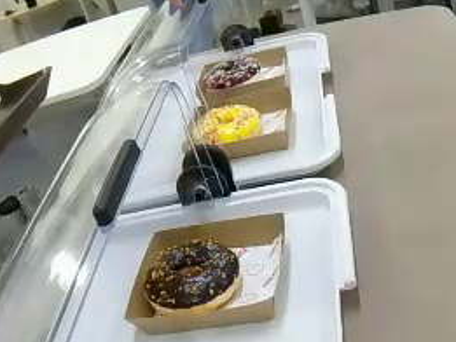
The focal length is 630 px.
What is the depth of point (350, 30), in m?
1.086
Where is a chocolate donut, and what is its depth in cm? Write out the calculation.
Pixel: (194, 274)
Edges: (146, 280), (238, 271)
Size in the image = √((238 − 146)² + (280 − 271)²) = 92 px
Physical size ≈ 8.9 cm
Depth = focal length × physical size ÷ size in the image = 630 × 8.9 ÷ 92 = 60.9 cm
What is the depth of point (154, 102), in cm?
53.4
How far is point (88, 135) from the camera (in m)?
0.544
